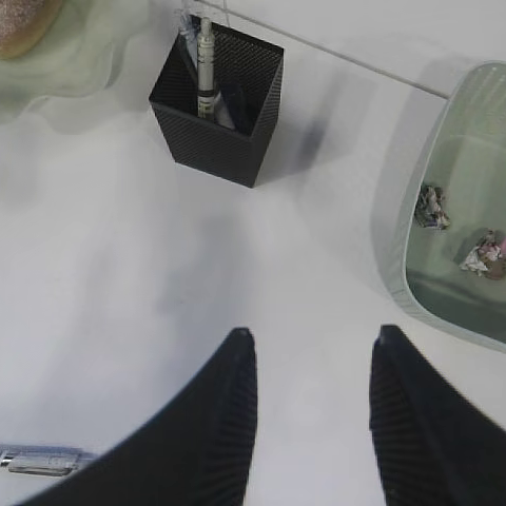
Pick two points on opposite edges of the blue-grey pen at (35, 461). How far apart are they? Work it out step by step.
True size: about 2.0 cm
Opposite edges: (35, 474), (36, 446)
Apparent size = sqrt((36 - 35)^2 + (474 - 446)^2) = 28 px
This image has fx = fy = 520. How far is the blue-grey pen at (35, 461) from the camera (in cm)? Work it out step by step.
Depth = focal length * true size / apparent size = 520 * 2.0 / 28 = 37.1 cm
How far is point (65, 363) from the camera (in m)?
0.40
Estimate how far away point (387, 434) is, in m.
0.10
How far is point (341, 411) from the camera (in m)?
0.41
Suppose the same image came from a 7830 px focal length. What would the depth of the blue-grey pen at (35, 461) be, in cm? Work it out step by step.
Depth = focal length * true size / apparent size = 7830 * 2.0 / 28 = 559.3 cm
